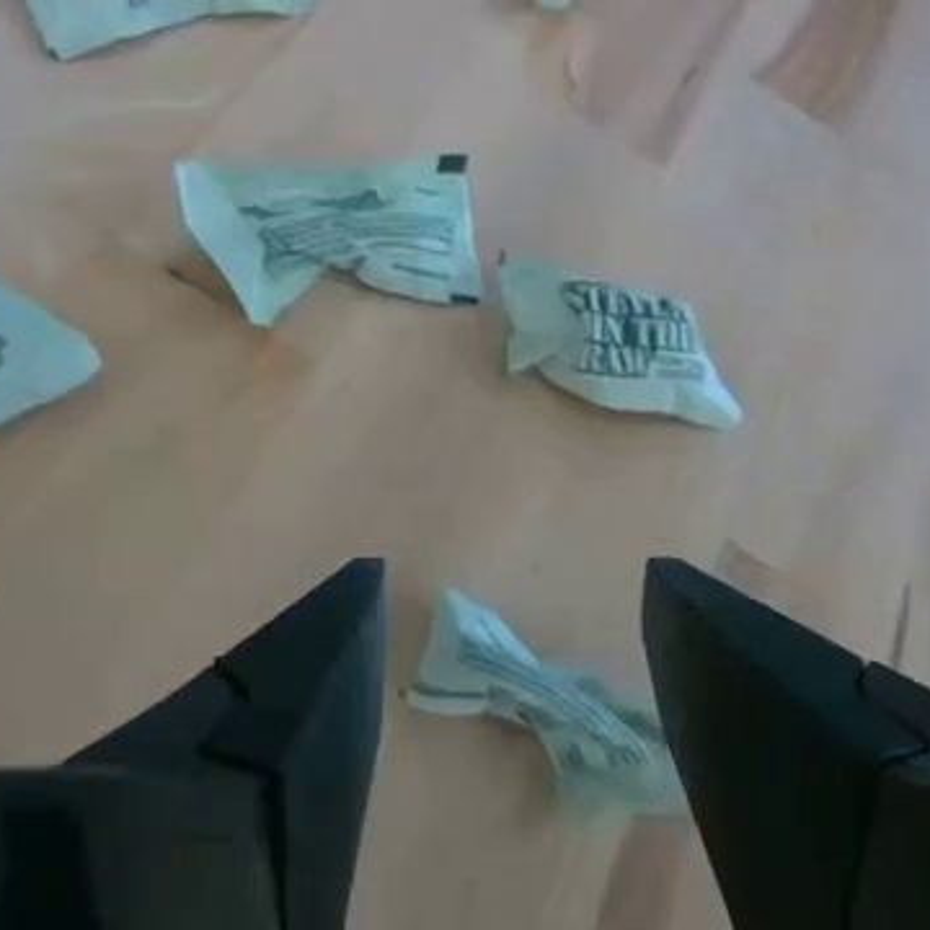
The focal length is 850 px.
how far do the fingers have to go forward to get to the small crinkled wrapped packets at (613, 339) around 0.063 meters
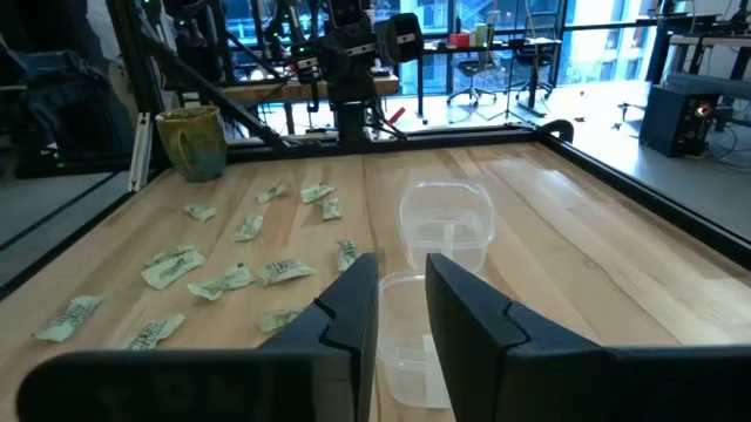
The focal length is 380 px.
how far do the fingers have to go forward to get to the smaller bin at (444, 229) around 0.321 meters
